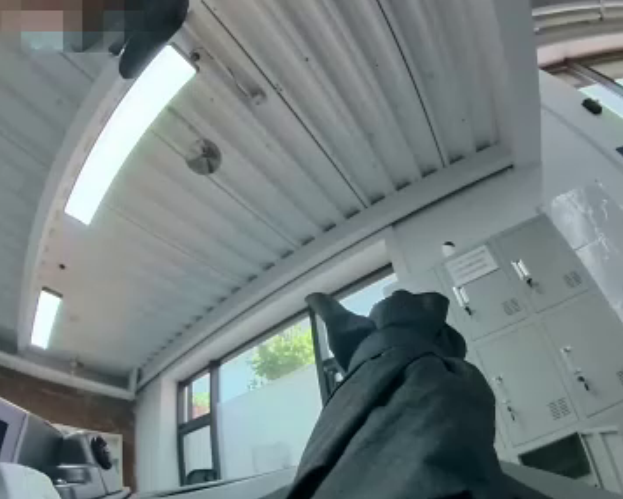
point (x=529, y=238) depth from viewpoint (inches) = 36
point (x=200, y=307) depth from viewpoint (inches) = 116
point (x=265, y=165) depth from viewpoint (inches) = 78
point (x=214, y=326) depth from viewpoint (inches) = 112
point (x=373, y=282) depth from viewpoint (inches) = 91
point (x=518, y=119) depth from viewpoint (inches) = 56
